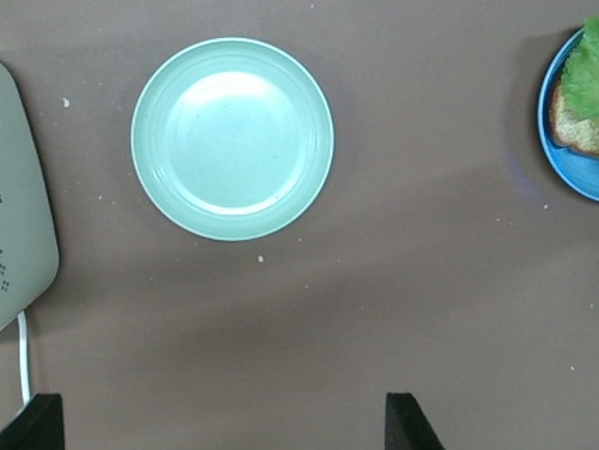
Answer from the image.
<question>Determine whether pixel (47, 54) is positioned farther from the camera than pixel (278, 408). Reply YES or NO.</question>
<answer>NO</answer>
<question>What's the depth of pixel (137, 3) in this frame?</question>
<answer>Close to 517 mm.</answer>
<question>How far does pixel (358, 226) lie from the point of view of this shot?</question>
<answer>About 587 mm from the camera.</answer>
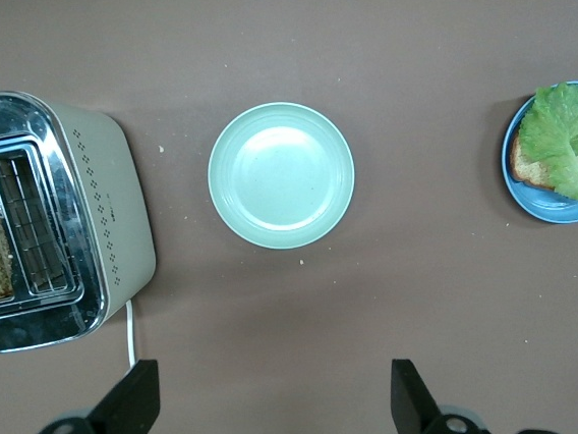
<question>What's the depth of pixel (437, 283) in this frame?</question>
<answer>Close to 588 mm.</answer>
<question>How far does pixel (205, 227) lie from the point of view of this shot?</question>
<answer>About 570 mm from the camera.</answer>
